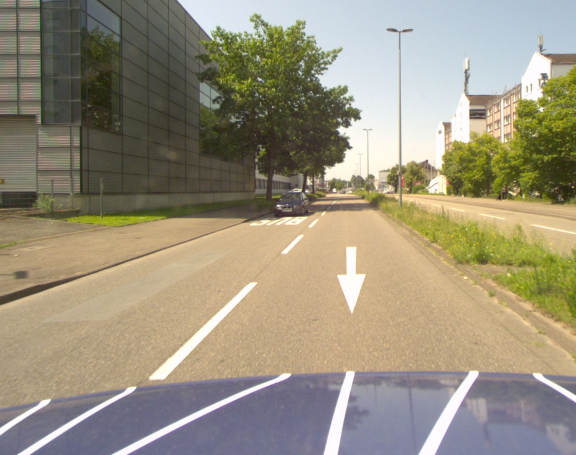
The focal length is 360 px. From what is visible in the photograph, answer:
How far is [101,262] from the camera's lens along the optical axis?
9530mm

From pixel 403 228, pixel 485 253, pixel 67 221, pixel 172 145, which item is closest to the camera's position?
pixel 485 253

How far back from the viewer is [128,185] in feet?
74.9

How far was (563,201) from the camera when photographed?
2440 cm

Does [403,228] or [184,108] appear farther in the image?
[184,108]

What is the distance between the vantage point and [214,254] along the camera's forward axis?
33.7ft

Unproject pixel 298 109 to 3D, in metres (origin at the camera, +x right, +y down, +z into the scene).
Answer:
(1.08, -9.91, 30.03)

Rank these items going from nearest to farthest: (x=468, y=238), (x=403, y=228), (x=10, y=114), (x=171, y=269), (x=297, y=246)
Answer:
(x=468, y=238) < (x=171, y=269) < (x=297, y=246) < (x=403, y=228) < (x=10, y=114)

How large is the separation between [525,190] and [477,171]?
34.4 feet

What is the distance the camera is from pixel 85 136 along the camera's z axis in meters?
19.2

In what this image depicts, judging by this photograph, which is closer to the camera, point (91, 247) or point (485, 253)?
point (485, 253)

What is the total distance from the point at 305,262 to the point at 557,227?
1158cm

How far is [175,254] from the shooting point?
35.2 feet

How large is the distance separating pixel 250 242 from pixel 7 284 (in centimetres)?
585

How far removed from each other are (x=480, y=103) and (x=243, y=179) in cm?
4609

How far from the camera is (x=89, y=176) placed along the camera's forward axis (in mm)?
19731

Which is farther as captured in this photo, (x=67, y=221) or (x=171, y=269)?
(x=67, y=221)

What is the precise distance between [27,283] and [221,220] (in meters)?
11.8

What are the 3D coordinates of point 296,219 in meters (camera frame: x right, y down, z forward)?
(0.62, -0.49, 19.80)

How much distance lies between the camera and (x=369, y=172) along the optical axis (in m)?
53.4

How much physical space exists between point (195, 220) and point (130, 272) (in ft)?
35.3

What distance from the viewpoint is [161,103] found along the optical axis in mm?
25953

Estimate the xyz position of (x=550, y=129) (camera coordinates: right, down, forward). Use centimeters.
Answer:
(1886, -689, 2278)
